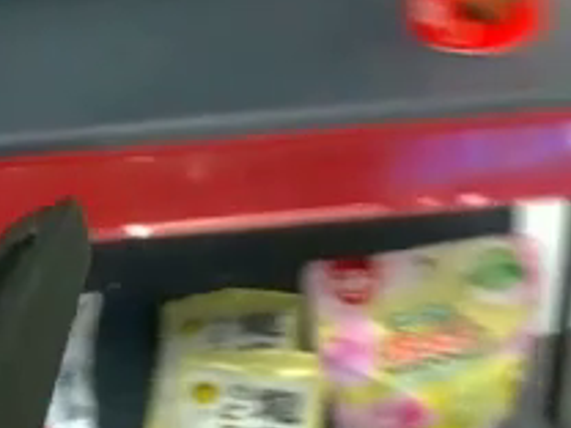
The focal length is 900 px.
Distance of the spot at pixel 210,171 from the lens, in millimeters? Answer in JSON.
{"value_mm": 405}
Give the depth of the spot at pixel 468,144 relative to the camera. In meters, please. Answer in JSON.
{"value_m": 0.403}
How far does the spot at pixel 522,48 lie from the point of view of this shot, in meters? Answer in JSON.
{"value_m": 0.432}
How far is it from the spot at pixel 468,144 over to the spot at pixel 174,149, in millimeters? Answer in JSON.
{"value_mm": 131}
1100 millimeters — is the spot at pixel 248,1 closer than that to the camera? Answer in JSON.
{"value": true}
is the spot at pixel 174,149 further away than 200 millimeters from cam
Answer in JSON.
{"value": true}
